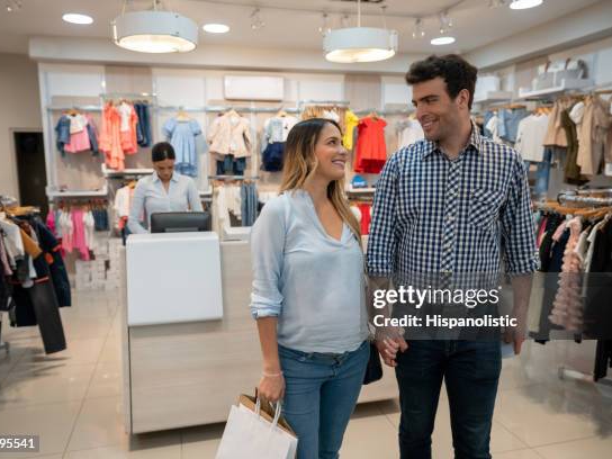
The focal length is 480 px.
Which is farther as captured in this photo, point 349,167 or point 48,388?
point 349,167

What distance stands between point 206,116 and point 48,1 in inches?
89.1

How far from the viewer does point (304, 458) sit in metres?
1.41

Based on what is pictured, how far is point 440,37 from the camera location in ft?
19.5

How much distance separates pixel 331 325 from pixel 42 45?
5.75 meters

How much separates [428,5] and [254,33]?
2.00 m

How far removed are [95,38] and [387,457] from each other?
553 cm

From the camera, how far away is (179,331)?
2.42 m

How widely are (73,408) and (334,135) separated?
251 cm

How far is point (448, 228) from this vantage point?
1.40 meters

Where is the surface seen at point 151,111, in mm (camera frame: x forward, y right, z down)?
(5956, -1948, -1480)

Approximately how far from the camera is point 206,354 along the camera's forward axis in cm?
248

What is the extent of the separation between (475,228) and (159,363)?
175 centimetres

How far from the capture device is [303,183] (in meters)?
1.43

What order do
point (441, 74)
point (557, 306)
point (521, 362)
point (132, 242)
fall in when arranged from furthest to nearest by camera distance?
point (521, 362) > point (132, 242) > point (557, 306) > point (441, 74)

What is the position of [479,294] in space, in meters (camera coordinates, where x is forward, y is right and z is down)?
(1.42, 0.51, 0.19)

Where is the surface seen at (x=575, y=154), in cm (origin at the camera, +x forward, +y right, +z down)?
(484, 272, -75)

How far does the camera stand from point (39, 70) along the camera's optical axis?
570 centimetres

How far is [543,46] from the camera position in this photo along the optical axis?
546 cm

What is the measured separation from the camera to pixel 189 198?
3883 millimetres

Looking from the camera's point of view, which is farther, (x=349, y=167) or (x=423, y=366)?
(x=349, y=167)

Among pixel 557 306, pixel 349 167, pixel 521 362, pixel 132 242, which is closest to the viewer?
pixel 557 306

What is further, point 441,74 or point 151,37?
point 151,37
